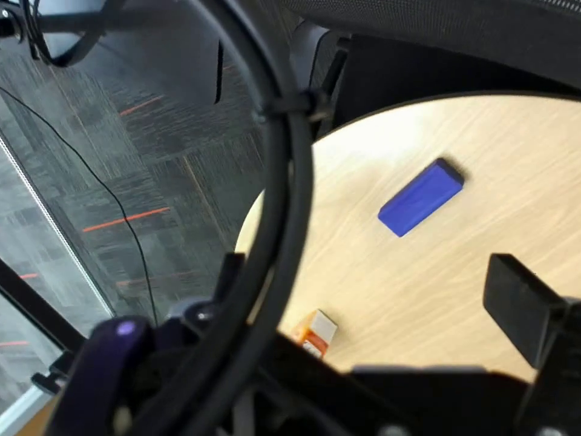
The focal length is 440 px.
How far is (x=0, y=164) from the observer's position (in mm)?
2145

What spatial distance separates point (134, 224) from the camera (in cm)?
201.6

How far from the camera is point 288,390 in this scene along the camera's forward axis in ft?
0.27

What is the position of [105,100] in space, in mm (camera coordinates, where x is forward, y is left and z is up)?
(1729, 726, 462)

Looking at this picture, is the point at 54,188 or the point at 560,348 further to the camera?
the point at 54,188

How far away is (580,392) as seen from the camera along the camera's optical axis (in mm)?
82

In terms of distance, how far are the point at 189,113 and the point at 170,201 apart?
42.2 centimetres

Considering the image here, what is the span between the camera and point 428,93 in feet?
2.72

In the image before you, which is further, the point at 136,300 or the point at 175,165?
the point at 136,300

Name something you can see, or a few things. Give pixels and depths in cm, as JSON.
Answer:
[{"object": "round wooden table", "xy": [495, 237], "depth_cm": 64.9}, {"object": "blue block", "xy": [420, 197], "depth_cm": 63.5}]

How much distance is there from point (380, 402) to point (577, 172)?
62.1 centimetres

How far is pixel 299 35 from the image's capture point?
2.290ft

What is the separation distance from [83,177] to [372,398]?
2.14 m

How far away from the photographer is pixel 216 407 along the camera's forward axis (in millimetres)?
89

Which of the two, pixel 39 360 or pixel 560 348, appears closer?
pixel 560 348

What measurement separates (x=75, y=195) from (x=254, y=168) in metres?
0.96

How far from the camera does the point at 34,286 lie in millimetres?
2527

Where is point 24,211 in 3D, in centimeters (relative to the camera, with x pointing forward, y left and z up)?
(225.2, 136.5, 3.2)
